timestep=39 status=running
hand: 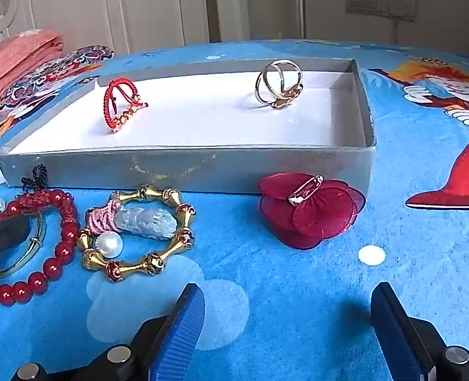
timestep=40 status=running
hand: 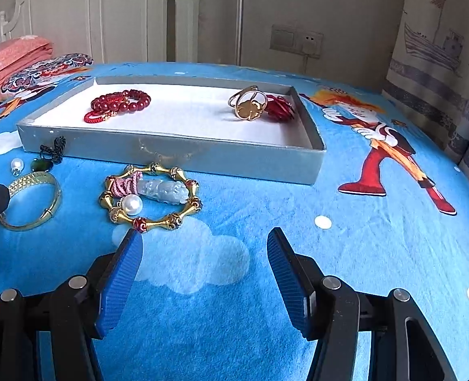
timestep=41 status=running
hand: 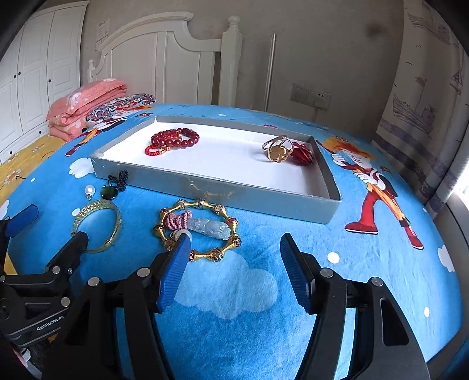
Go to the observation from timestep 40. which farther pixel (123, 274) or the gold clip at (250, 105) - the gold clip at (250, 105)
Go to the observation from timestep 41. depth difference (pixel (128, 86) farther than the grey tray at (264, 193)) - 0.799 metres
